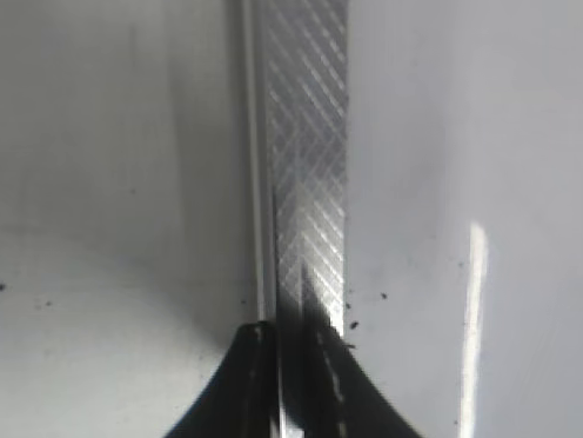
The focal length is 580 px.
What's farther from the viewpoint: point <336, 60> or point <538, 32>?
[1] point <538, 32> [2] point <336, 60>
1
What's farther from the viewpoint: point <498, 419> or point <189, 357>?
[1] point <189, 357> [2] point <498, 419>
2
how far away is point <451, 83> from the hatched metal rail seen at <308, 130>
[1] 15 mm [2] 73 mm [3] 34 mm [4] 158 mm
3
